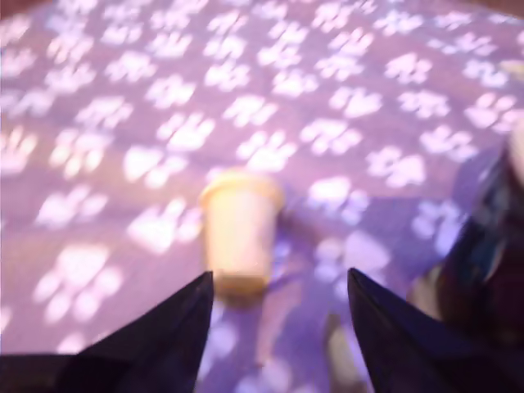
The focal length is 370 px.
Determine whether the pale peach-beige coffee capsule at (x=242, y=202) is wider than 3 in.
Nope.

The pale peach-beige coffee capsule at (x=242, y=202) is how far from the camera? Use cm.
15.4 cm.

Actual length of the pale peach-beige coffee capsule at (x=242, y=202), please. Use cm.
5.3 cm.

